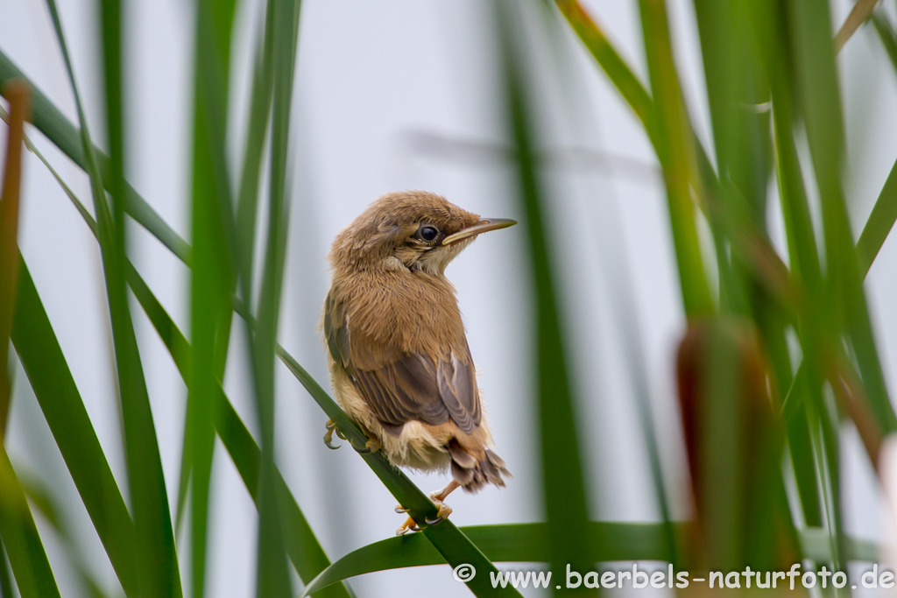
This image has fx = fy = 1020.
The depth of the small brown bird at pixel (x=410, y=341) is 26.4cm.
